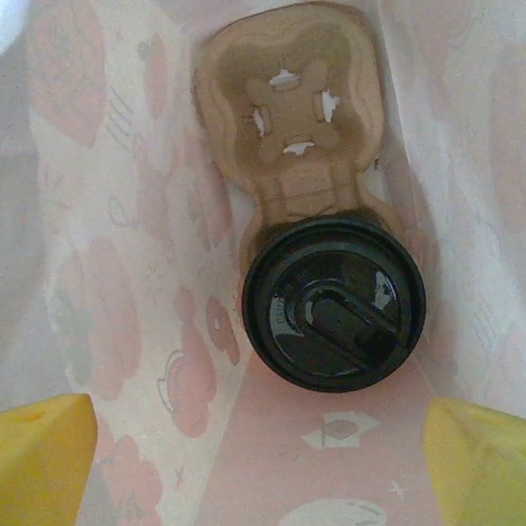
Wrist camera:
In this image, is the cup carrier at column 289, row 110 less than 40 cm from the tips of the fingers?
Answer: Yes
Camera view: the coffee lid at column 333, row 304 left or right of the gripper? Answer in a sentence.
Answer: To reach the coffee lid at column 333, row 304, the hand has to go right.
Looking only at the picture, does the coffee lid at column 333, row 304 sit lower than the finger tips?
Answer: No.
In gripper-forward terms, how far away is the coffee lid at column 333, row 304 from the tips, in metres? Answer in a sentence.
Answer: The along-axis distance from the fingertips to the coffee lid at column 333, row 304 works out to 0.098 m.
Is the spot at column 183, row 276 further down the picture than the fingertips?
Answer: No.
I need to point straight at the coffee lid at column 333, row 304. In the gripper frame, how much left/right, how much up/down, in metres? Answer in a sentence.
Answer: In the gripper's frame, pointing the fingers straight at the coffee lid at column 333, row 304 calls for a shift of 0.034 m right and 0.032 m down.
